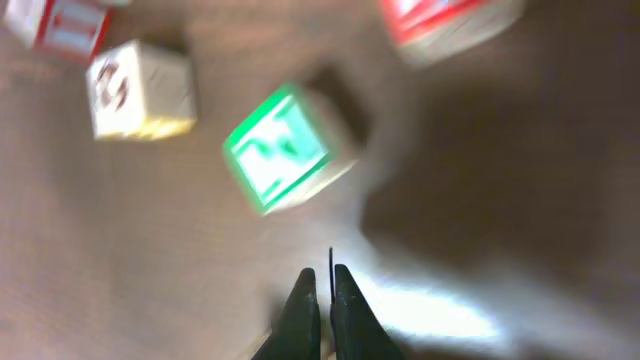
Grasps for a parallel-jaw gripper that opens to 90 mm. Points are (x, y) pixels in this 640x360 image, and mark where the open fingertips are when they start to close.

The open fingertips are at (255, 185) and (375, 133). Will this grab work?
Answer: Yes

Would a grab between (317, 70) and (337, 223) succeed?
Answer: Yes

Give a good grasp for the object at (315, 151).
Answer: [[281, 86], [328, 222]]

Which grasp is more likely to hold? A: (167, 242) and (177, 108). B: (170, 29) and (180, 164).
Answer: B

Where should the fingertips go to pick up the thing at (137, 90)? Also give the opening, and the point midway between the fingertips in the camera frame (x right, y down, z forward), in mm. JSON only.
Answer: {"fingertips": [[153, 29], [180, 171]], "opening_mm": 68, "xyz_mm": [-70, -37, 151]}

